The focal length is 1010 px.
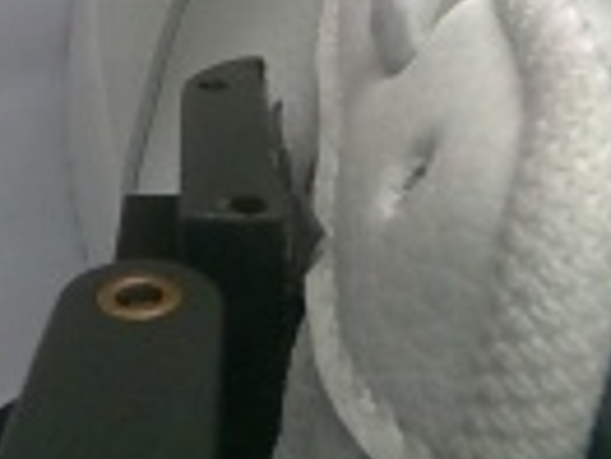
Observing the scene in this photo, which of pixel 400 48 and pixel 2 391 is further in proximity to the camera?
pixel 2 391

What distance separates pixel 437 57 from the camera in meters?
0.088

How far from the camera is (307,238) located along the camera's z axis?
0.295ft

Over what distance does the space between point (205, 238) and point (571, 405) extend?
0.033 m

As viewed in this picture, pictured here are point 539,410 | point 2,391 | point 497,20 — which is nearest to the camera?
point 539,410

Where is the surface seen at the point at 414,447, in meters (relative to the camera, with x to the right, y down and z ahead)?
(0.008, 0.016, 0.074)

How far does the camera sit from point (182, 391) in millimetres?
67

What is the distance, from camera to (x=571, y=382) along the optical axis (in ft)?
0.225

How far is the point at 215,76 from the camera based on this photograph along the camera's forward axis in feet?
0.351

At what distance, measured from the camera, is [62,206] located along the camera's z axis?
17.0 centimetres

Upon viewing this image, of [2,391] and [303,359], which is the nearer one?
[303,359]

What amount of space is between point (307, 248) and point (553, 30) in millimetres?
28

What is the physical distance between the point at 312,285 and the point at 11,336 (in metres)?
0.087

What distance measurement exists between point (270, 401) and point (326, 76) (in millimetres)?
32

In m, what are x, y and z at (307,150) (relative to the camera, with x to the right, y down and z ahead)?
(0.000, -0.008, 0.097)

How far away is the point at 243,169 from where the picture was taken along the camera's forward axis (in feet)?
0.298

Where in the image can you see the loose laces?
[567, 71]

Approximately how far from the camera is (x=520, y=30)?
8.5cm
